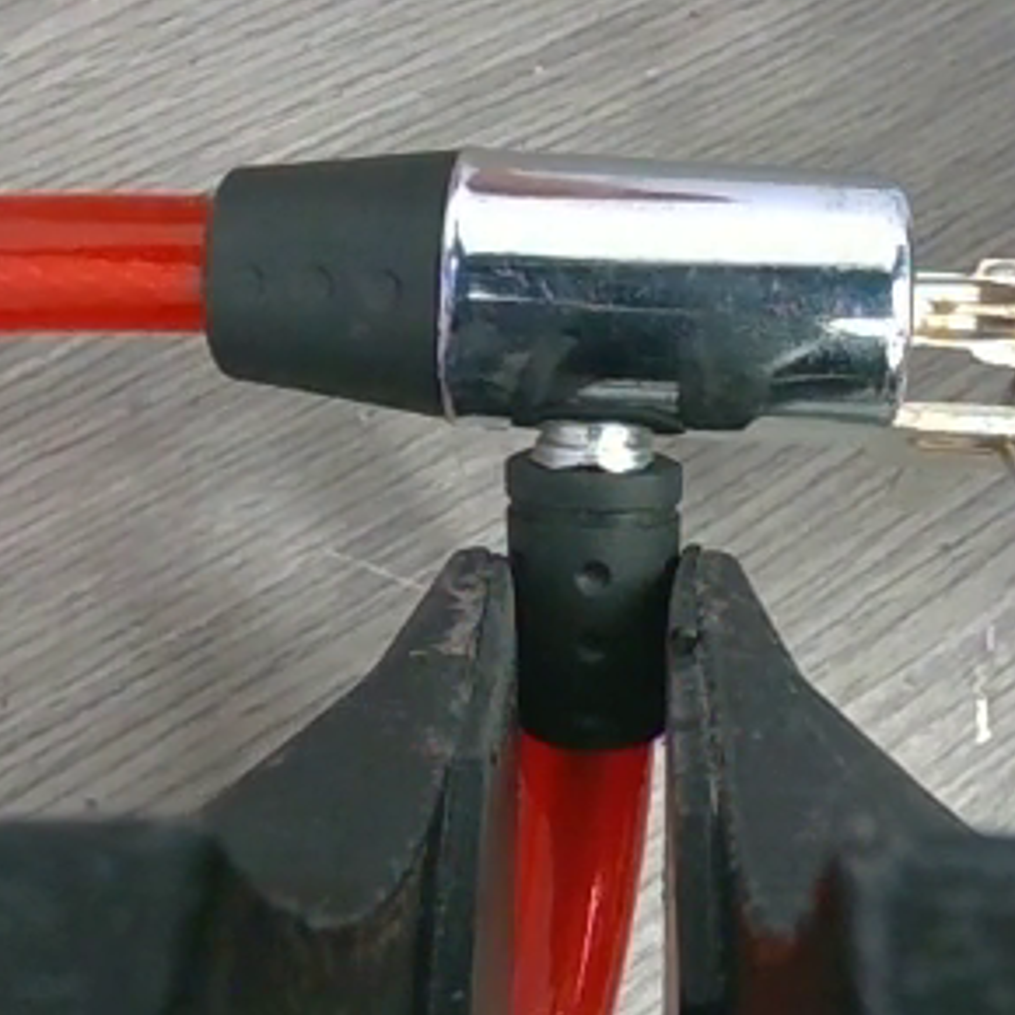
Query: What's the real length of the black ferrule at <589, 519>, longest dimension, in inches?
Result: 1.0 inches
Query: Estimate how far from the lens the black ferrule at <589, 519> is. Measure in inches.
Result: 5.1 inches
Query: What width must the gripper clear to close on the black ferrule at <589, 519>, in inches?
Result: 0.5 inches
